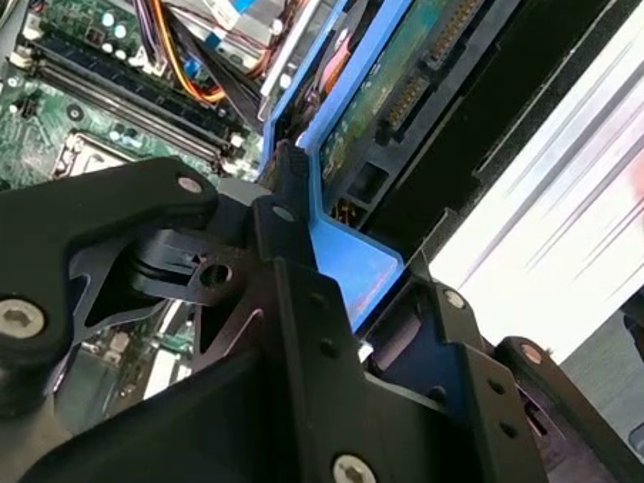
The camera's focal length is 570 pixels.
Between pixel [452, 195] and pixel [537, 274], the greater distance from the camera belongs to pixel [537, 274].
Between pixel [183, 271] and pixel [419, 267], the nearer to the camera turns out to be pixel [183, 271].
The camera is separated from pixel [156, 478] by 2.4 inches.
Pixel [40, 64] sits 14.1 inches from the camera.
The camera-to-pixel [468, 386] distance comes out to 3.7 inches.
